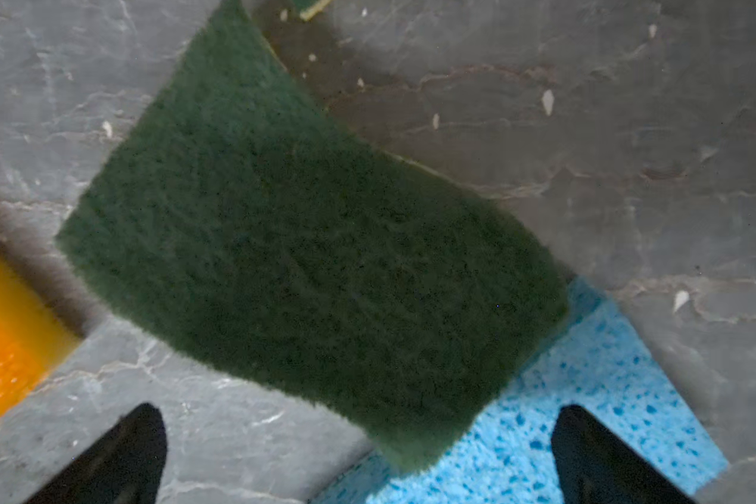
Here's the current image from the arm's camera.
To place the light blue sponge at (487, 499) at the dark-green sponge at (308, 263), the robot would have to move it horizontally to the left in the image.
The vertical direction in the picture that takes the light blue sponge at (487, 499) to the dark-green sponge at (308, 263) is up.
